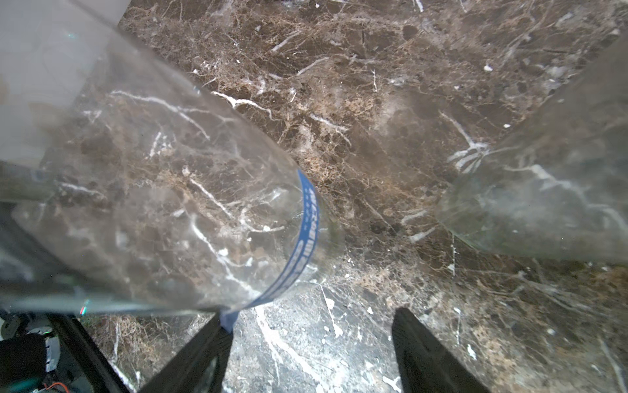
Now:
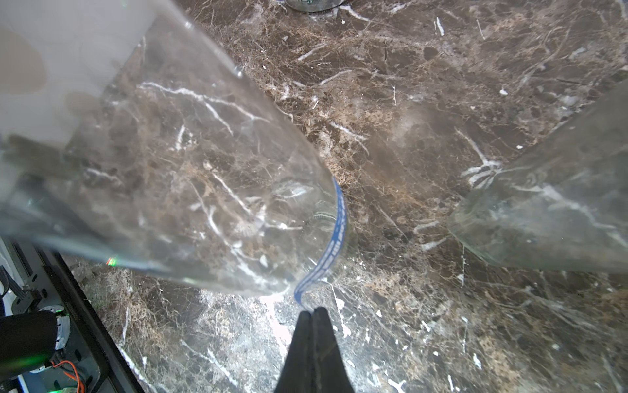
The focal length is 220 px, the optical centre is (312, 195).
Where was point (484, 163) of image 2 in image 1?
[470, 146]
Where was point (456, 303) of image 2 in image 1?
[448, 294]
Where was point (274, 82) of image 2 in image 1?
[249, 76]
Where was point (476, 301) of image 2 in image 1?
[468, 291]
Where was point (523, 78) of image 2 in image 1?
[508, 51]
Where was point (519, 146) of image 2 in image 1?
[506, 125]
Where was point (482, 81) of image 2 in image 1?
[465, 58]
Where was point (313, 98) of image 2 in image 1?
[290, 90]
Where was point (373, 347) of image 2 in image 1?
[366, 345]
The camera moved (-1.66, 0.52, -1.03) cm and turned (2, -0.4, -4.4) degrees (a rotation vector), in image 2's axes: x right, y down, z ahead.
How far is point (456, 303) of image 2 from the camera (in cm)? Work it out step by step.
Same point in image 1: (448, 294)
Lens distortion: small, but non-square pixels can throw off triangulation
Estimated depth ≈ 19.1 cm
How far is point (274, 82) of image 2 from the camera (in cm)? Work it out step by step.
Same point in image 1: (249, 76)
Lens distortion: small, but non-square pixels can throw off triangulation
Estimated depth ≈ 30.2 cm
